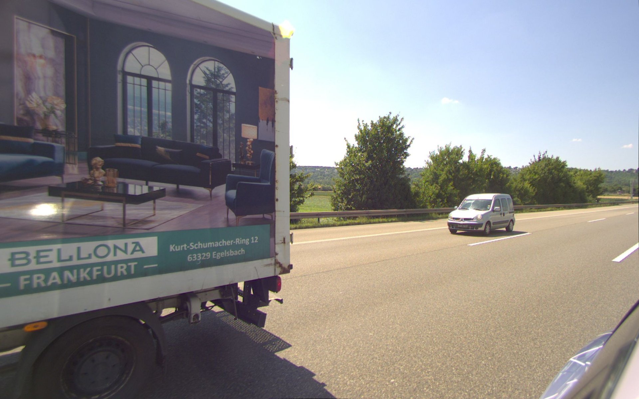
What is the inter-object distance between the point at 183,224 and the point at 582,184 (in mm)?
86347

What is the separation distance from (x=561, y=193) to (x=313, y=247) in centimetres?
5983

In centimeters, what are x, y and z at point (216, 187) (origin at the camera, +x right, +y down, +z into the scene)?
(-79, -7, 264)

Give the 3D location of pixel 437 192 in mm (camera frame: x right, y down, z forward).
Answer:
(11436, -330, 30955)

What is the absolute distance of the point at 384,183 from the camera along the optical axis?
25112 mm

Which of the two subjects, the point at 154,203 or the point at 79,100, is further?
the point at 154,203

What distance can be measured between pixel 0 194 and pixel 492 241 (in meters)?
12.4

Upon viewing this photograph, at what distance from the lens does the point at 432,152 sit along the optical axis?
35.8 m

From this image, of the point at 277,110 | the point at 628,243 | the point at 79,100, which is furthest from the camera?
the point at 628,243

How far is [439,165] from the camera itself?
33982 mm

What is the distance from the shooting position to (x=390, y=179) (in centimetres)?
2498

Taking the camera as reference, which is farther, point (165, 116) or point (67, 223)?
point (165, 116)

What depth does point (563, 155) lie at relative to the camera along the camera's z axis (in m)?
58.8

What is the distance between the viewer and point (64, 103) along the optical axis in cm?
198

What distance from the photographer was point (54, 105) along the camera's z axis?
1.94 meters

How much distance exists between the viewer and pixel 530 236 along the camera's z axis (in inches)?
514

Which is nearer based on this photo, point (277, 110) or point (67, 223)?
point (67, 223)

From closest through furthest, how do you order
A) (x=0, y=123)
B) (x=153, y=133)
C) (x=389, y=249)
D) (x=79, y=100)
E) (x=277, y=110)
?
1. (x=0, y=123)
2. (x=79, y=100)
3. (x=153, y=133)
4. (x=277, y=110)
5. (x=389, y=249)

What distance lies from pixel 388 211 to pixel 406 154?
772cm

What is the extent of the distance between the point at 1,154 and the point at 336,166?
25.7 meters

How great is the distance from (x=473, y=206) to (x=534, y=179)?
138ft

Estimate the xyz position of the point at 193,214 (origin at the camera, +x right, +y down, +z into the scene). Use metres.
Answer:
(-0.92, 0.14, 2.50)

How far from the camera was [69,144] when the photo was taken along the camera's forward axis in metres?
1.99
